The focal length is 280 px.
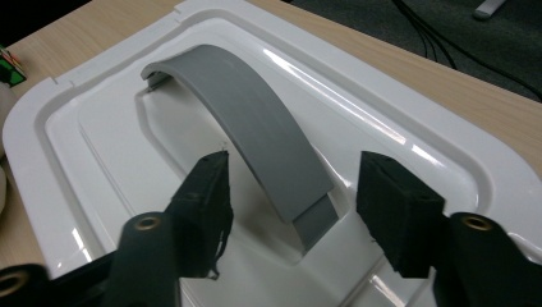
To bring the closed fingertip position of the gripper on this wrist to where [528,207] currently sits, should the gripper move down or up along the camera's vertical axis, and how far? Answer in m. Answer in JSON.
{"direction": "down", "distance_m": 0.029}

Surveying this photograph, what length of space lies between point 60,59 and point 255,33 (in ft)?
1.025

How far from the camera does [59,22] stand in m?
0.460

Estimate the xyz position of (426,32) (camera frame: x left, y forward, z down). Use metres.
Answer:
(-0.722, 1.278, -0.559)

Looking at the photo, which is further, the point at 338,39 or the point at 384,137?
the point at 338,39

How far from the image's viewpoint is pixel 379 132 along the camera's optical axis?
0.232 metres

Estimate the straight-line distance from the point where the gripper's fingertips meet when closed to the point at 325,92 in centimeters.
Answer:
16.3

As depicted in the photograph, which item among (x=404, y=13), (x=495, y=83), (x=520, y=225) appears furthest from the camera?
(x=404, y=13)

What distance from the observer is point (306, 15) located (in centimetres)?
40.1

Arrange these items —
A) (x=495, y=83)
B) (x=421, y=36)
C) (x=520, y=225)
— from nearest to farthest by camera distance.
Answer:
(x=520, y=225)
(x=495, y=83)
(x=421, y=36)

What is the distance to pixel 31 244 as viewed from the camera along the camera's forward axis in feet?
0.846

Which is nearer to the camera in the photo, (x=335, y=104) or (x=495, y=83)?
(x=335, y=104)

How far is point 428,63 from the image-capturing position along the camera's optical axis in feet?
1.082

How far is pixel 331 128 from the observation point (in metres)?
0.238

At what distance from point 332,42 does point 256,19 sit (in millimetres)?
118

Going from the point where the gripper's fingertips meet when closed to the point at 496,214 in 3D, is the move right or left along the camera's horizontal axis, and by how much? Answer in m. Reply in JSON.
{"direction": "right", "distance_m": 0.139}

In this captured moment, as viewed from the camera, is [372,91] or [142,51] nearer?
[372,91]

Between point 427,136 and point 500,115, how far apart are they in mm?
128

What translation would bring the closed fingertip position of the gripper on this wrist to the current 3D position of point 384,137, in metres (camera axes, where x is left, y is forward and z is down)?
(-0.085, 0.117, -0.020)

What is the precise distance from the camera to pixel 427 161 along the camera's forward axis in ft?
0.708

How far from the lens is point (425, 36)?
1266 millimetres

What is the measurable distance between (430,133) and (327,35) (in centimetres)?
21.8

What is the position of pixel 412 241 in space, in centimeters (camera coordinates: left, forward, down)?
(-3.8, 7.4, 2.4)

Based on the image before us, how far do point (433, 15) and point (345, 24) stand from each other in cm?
42.3

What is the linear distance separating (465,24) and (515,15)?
0.738 ft

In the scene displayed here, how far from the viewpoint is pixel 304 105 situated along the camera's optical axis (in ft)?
0.825

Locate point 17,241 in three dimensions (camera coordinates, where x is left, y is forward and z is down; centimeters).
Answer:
(24.0, 26.2, 8.3)
